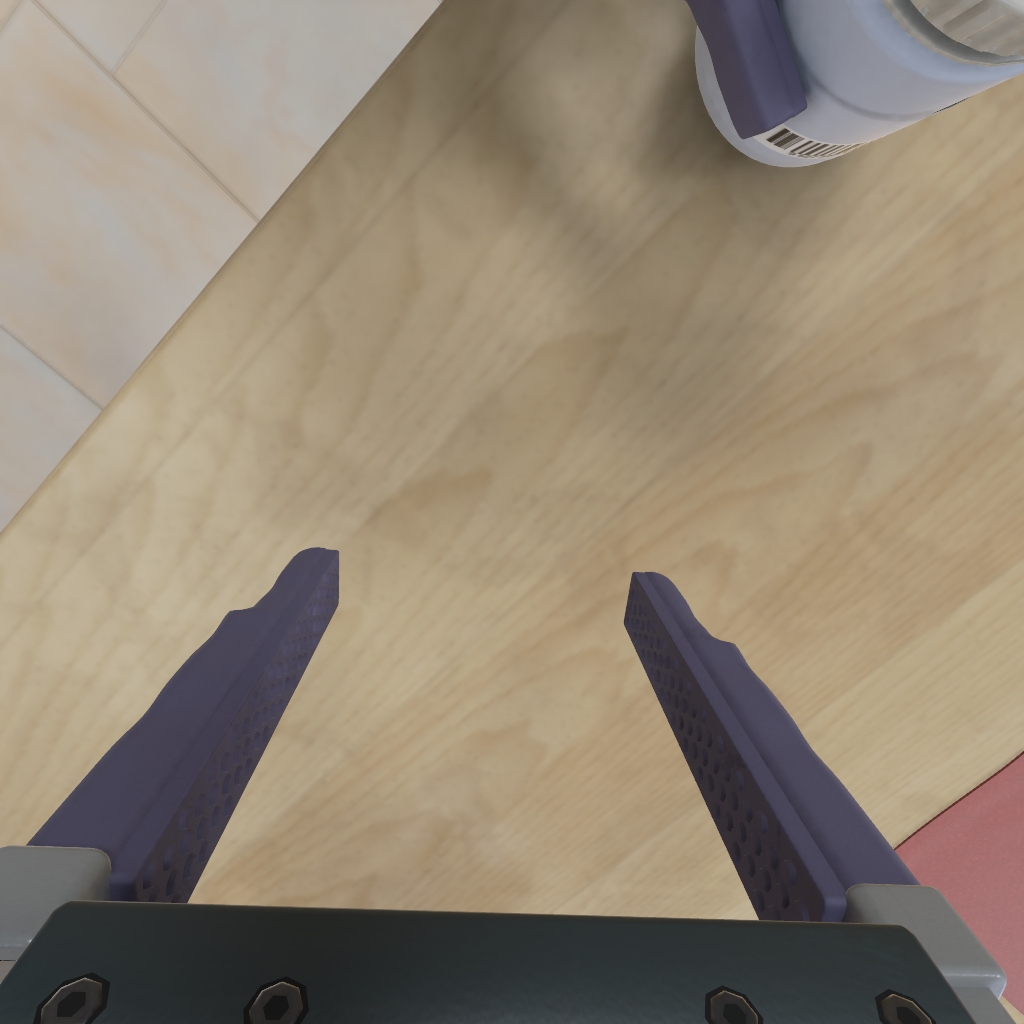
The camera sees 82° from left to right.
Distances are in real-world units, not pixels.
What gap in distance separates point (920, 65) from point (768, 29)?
0.035m

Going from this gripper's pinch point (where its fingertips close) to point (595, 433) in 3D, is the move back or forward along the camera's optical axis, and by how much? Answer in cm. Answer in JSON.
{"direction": "forward", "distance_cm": 7.8}

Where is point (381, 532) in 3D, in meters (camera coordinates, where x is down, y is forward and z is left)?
(0.009, 0.254, 0.056)

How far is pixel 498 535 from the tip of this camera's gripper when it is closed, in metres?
0.091

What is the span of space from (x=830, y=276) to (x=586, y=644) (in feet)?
0.602

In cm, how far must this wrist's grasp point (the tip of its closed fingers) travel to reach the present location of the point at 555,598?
10.6

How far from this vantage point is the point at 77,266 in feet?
3.296

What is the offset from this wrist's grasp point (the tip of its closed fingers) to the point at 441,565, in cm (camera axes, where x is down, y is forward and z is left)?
(0.2, 9.3, 2.4)

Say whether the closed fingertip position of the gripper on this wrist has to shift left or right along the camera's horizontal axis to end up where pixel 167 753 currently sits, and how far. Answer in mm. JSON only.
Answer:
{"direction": "left", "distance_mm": 41}

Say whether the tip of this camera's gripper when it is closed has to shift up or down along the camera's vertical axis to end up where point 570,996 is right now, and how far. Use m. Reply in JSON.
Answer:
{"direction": "down", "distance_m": 0.019}

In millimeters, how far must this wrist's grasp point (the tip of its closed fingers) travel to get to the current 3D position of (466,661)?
120

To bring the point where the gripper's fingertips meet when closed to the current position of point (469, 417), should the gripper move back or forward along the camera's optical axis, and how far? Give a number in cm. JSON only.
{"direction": "forward", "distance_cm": 7.3}

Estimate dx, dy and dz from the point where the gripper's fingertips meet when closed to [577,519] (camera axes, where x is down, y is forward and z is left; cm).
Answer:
(-1.8, 9.0, -3.6)

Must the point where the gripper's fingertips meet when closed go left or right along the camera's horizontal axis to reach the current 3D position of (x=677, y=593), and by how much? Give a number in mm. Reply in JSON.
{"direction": "right", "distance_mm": 51}

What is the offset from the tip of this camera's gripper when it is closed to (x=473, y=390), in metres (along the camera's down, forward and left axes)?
(-0.070, 0.070, 0.008)

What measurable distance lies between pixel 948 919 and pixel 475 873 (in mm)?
296

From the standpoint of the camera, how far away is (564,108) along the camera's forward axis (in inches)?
8.18

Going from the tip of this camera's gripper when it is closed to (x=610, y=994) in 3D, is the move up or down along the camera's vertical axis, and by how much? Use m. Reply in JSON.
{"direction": "down", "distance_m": 0.019}

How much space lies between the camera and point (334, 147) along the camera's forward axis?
208 mm

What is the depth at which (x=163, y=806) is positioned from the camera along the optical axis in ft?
0.249
